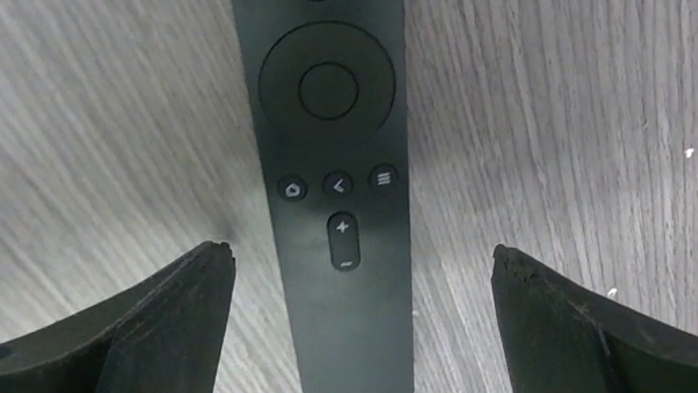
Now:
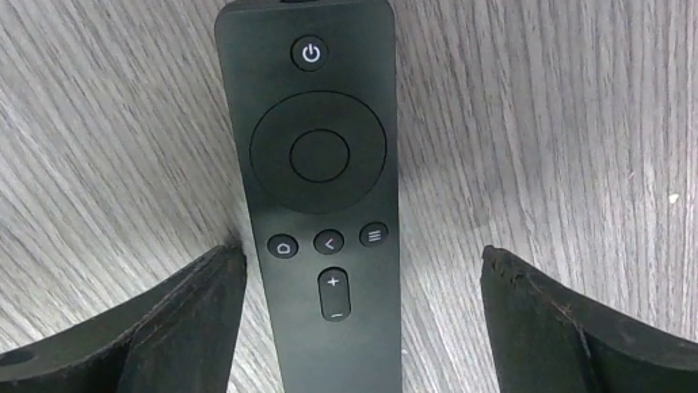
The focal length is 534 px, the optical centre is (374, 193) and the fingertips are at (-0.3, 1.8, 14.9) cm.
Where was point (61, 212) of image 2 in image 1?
[74, 154]
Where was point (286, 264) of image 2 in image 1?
[295, 208]
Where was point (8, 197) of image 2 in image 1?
[24, 138]
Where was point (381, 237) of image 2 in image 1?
[391, 181]
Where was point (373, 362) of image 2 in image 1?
[383, 318]
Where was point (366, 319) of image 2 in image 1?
[376, 270]
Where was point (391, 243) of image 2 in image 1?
[400, 188]
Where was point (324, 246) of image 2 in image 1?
[333, 188]
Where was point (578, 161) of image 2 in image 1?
[590, 110]
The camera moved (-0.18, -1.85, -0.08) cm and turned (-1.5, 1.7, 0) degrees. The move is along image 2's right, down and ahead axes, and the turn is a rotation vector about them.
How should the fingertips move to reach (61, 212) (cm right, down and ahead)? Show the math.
Match in image 1: (74, 154)
Lens distortion: small
Without the rotation = (74, 154) rotated by (1.5, -1.7, 0) degrees = (52, 139)
Parallax in y = 139 − 212 = -73 px
Pixels from centre = 139 − 193 = -54 px
Depth = (focal length × move down − pixels from centre × move ahead) ÷ parallax = (534 × (-1.85) − (-54) × (-0.08)) ÷ (-73) = (-987.9 − 4.32) ÷ (-73) = -992.22 ÷ (-73) = 13.6 cm
Right of the camera = (x − centre x) × depth ÷ focal length = (61 − 374) × 13.6 ÷ 534 = -8.0 cm
Down from the camera = (y − centre y) × depth ÷ focal length = (212 − 193) × 13.6 ÷ 534 = 0.5 cm
Offset = (right, down, depth) − fingertips = (-8.0, 0.5, 13.6) − (-0.3, 1.8, 14.9) = (-7.7, -1.3, -1.3) cm
Between the fingers? no
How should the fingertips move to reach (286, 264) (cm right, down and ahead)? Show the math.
Match in image 1: (295, 208)
Lens distortion: small
Without the rotation = (295, 208) rotated by (1.5, -1.7, 0) degrees = (279, 194)
Parallax in y = 194 − 264 = -70 px
Pixels from centre = 194 − 193 = 1 px
Depth = (focal length × move down − pixels from centre × move ahead) ÷ parallax = (534 × (-1.85) − 1 × (-0.08)) ÷ (-70) = (-987.9 − (-0.08)) ÷ (-70) = -987.82 ÷ (-70) = 14.1 cm
Right of the camera = (x − centre x) × depth ÷ focal length = (286 − 374) × 14.1 ÷ 534 = -2.3 cm
Down from the camera = (y − centre y) × depth ÷ focal length = (264 − 193) × 14.1 ÷ 534 = 1.9 cm
Offset = (right, down, depth) − fingertips = (-2.3, 1.9, 14.1) − (-0.3, 1.8, 14.9) = (-2.0, 0.1, -0.8) cm
Between the fingers? yes
